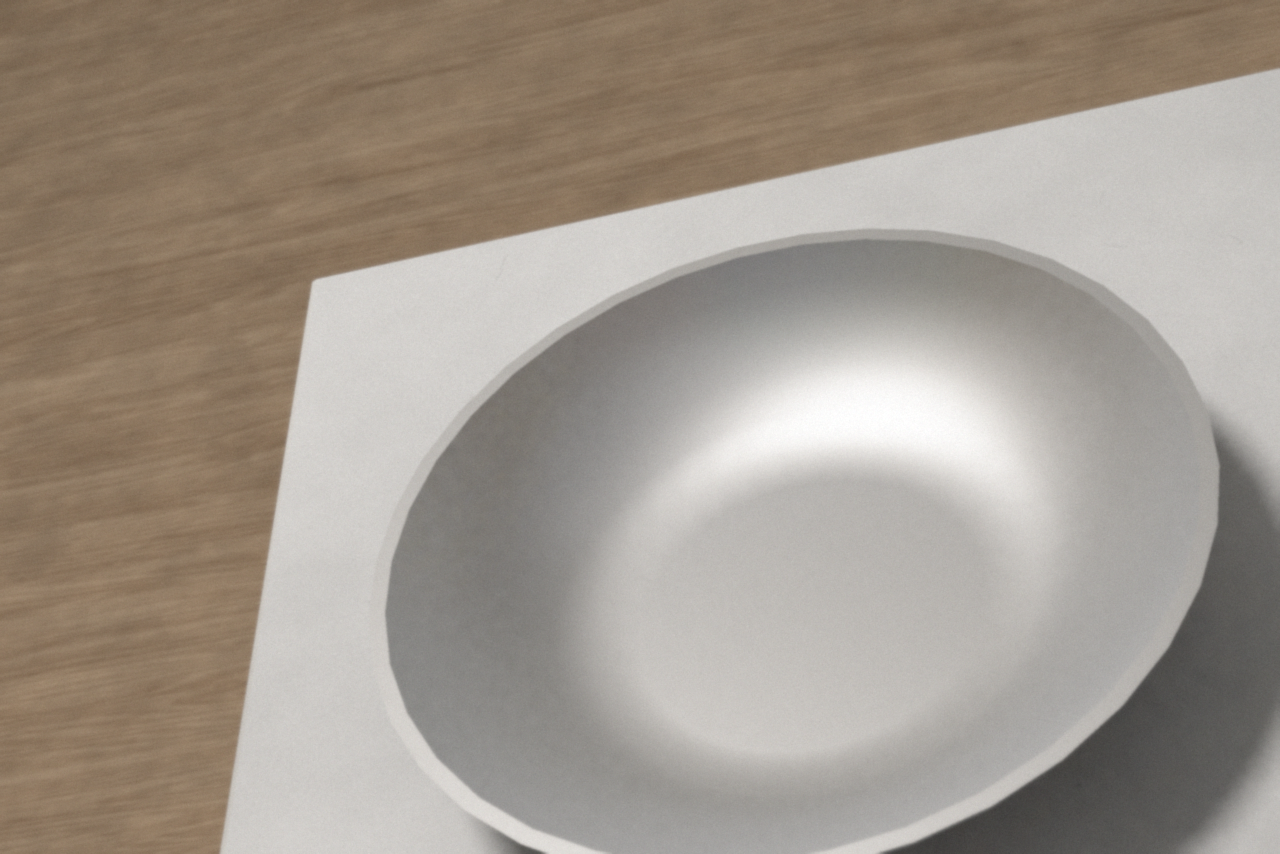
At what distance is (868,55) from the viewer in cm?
209.6

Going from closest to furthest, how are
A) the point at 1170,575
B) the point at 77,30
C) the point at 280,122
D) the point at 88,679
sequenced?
the point at 1170,575 → the point at 88,679 → the point at 280,122 → the point at 77,30

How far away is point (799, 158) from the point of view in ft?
6.627

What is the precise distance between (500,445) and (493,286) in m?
0.078

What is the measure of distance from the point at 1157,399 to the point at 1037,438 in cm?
2.8

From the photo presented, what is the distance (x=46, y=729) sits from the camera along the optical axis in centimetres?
178.5

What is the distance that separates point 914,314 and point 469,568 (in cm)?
9.5

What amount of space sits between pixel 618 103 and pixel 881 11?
247mm

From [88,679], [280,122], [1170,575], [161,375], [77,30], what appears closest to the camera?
[1170,575]

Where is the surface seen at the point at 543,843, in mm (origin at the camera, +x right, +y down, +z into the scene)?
(-15, 64, 369)

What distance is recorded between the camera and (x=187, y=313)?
2.106 m

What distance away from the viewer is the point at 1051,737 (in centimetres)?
36.9

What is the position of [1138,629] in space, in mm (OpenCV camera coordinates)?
(78, 32, 377)

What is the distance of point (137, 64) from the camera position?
2431 mm

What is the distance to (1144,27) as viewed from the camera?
2.016 m

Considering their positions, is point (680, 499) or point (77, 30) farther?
point (77, 30)

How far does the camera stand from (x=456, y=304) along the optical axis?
1.692 ft

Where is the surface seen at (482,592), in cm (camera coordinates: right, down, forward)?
(-2.8, 3.0, 43.1)

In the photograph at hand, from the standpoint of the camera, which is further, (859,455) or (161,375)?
(161,375)

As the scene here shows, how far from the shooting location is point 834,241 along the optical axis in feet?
1.479

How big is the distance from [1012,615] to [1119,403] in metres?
0.041

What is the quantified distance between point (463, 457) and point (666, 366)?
4.4 centimetres

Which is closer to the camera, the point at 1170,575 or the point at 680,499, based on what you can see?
the point at 1170,575
